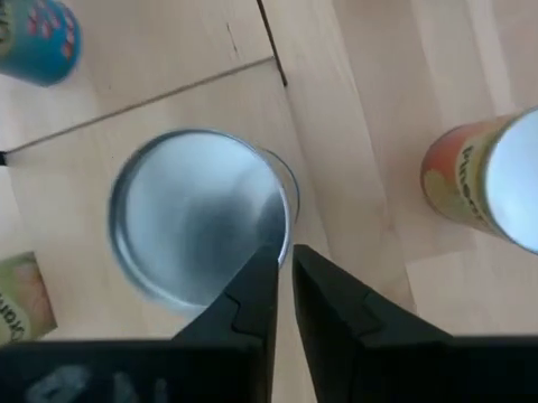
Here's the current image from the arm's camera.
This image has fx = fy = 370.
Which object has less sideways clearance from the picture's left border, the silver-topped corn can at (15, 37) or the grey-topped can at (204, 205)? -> the silver-topped corn can
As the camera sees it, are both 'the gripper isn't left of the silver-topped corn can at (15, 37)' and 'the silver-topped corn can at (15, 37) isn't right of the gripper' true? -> yes
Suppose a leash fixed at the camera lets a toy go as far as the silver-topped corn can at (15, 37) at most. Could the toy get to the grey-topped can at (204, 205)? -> yes
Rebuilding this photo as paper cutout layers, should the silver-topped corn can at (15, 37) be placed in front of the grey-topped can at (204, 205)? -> no
